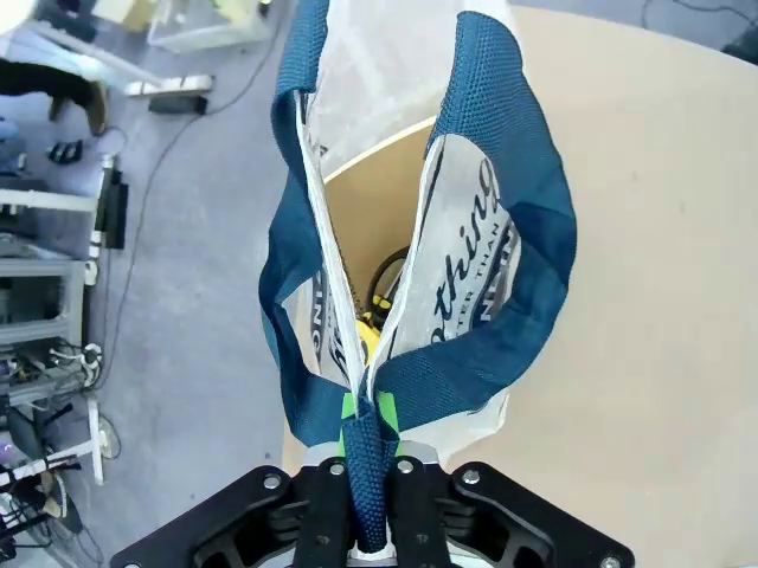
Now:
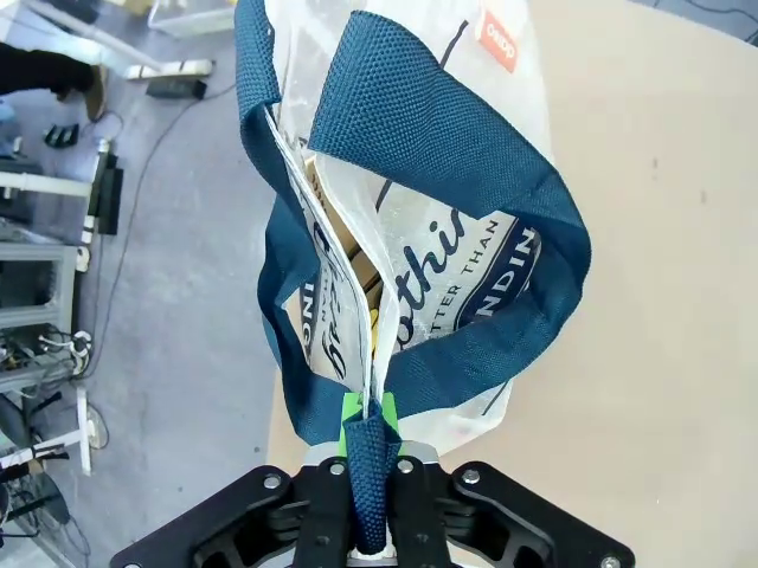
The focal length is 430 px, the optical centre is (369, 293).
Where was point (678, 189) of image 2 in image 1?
[656, 201]
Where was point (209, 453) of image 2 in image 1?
[220, 460]
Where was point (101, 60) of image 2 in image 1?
[101, 77]
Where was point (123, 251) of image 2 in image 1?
[131, 264]
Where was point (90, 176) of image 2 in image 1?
[96, 192]
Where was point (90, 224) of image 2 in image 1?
[97, 238]
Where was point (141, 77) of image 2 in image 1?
[142, 93]
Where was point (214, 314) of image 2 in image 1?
[222, 324]
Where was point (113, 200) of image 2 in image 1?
[119, 215]
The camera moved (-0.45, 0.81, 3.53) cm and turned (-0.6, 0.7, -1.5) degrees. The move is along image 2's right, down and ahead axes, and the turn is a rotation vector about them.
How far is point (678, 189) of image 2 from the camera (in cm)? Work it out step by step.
Same point in image 1: (656, 201)
Lens distortion: too large to triangulate
Depth by eye ≈ 31.1 cm
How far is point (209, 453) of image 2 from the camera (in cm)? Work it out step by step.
Same point in image 1: (220, 460)
Lens distortion: too large to triangulate
Depth by eye ≈ 144.0 cm
